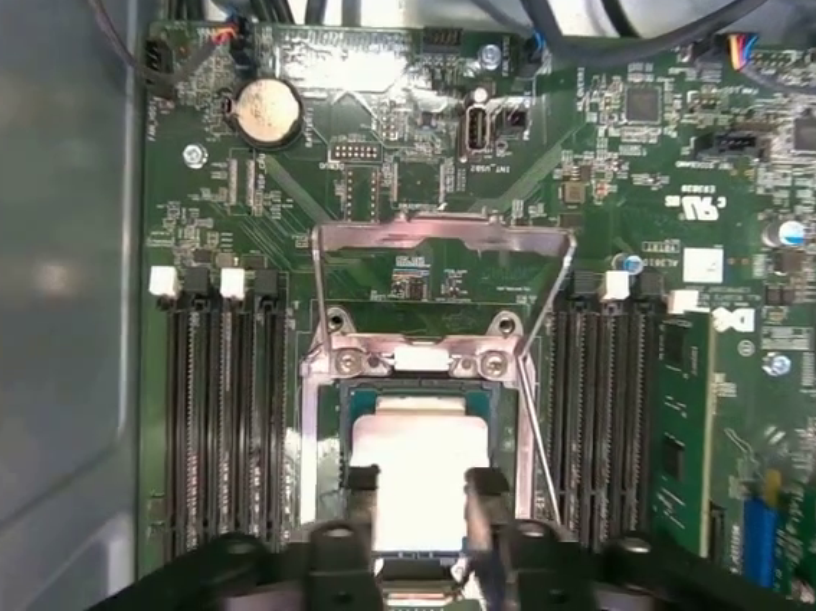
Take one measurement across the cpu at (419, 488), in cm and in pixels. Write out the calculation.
True span ≈ 5.0 cm
Opposite edges: (419, 396), (419, 551)
Span in the image = 551 - 396 = 155 px
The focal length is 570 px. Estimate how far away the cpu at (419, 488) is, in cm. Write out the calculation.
Distance from the camera = focal length × true span / span in the image = 570 × 5.0 / 155 = 18.4 cm
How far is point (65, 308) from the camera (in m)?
0.147
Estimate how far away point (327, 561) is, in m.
0.101
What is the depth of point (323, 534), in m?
0.110
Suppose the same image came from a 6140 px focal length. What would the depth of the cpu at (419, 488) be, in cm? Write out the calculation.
Distance from the camera = focal length × true span / span in the image = 6140 × 5.0 / 155 = 198.1 cm
